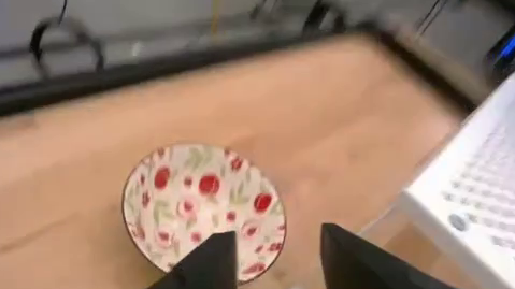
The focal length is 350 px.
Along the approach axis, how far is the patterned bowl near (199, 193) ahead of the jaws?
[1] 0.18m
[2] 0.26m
[1]
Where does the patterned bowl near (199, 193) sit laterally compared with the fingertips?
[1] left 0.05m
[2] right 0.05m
[1]
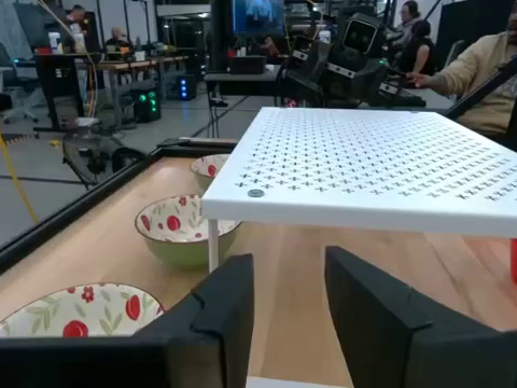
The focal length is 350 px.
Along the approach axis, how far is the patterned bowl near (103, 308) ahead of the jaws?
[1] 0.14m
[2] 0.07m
[1]
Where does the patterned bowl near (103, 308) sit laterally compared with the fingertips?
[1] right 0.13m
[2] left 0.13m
[2]
